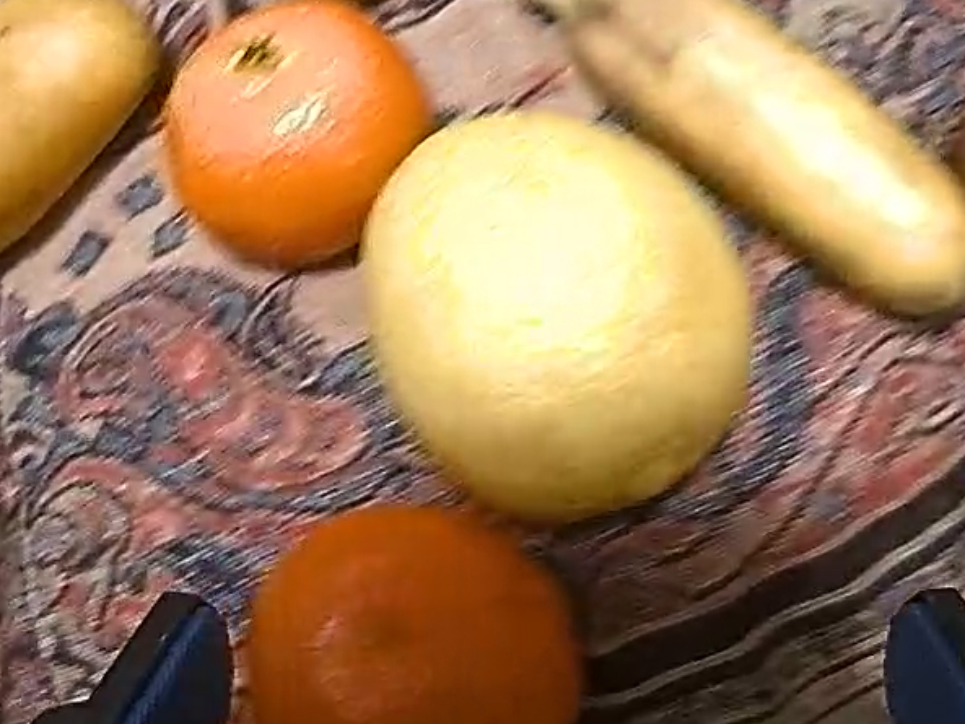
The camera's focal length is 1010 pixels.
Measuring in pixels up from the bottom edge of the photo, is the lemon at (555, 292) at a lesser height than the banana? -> yes
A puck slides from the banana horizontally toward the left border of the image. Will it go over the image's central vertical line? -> yes
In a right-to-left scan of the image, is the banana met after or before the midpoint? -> before
